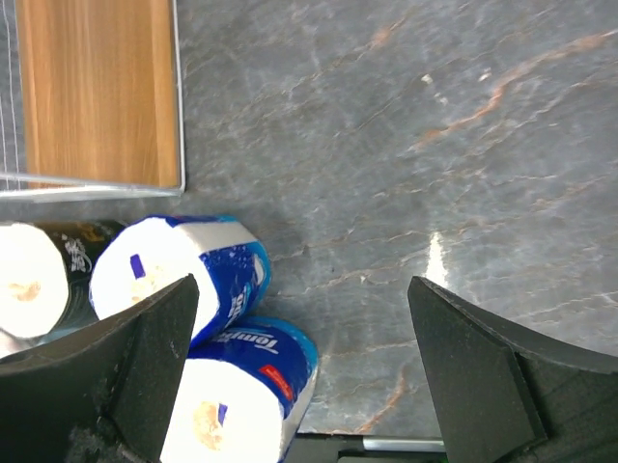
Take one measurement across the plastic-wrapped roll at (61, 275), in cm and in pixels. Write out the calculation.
Physical span ≈ 9.1 cm
Endpoints: (61, 223), (61, 329)
Span in the image = 329 − 223 = 106 px
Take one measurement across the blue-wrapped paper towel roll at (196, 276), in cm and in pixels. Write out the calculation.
Physical span ≈ 13.6 cm
Endpoints: (106, 251), (262, 295)
Span in the image = √((262 − 106)² + (295 − 251)²) = 162 px
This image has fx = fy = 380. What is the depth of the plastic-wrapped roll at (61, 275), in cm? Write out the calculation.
Depth = focal length × physical span ÷ span in the image = 380 × 9.1 ÷ 106 = 32.6 cm
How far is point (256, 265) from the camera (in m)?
0.336
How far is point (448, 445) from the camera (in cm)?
11.1
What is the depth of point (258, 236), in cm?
37.3
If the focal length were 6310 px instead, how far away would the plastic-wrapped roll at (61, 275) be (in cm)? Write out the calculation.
Depth = focal length × physical span ÷ span in the image = 6310 × 9.1 ÷ 106 = 541.7 cm
